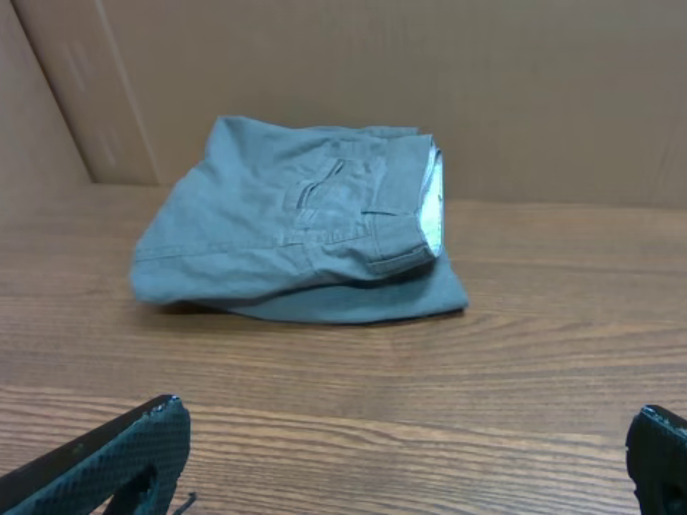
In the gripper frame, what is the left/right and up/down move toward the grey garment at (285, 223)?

left: 0.105 m; down: 0.071 m

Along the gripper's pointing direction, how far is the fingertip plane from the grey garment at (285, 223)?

0.287 m

